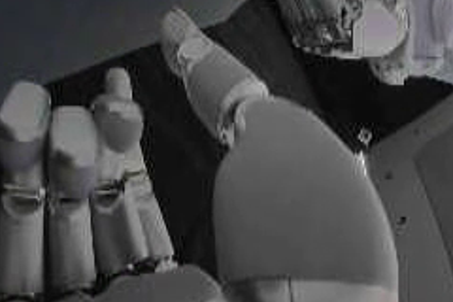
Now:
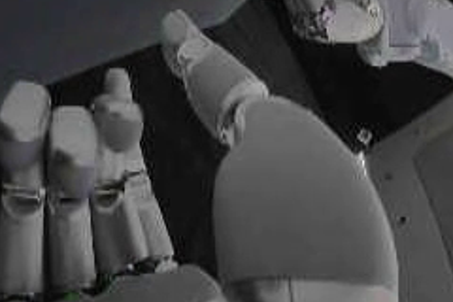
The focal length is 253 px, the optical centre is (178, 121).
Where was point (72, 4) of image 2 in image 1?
[71, 2]
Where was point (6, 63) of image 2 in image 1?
[4, 62]
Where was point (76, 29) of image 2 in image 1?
[75, 27]
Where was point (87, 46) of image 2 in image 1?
[86, 45]
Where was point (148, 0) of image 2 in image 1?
out of view
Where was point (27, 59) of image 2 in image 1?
[25, 58]
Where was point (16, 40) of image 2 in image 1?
[13, 38]
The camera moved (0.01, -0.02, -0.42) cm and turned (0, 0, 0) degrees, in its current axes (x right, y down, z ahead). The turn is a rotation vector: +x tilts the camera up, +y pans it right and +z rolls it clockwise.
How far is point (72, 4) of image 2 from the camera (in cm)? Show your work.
Match in image 1: (71, 2)
Lens distortion: too large to triangulate
Depth by eye ≈ 22.8 cm
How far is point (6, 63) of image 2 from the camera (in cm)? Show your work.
Match in image 1: (4, 62)
Lens distortion: too large to triangulate
Depth by eye ≈ 21.4 cm
